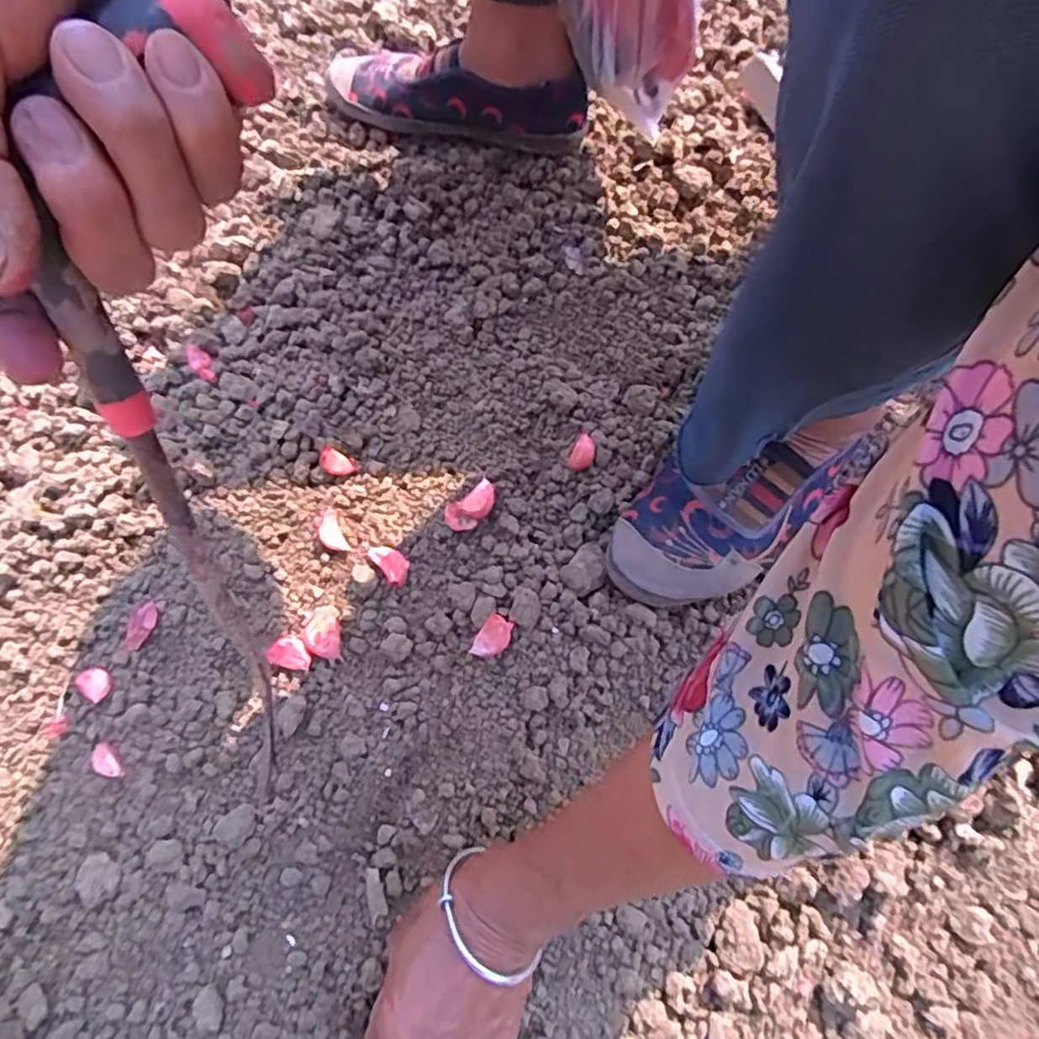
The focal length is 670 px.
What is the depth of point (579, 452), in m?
0.481
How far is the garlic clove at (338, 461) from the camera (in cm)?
49.2
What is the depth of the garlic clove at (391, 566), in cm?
46.5
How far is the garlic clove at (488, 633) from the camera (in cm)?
44.3
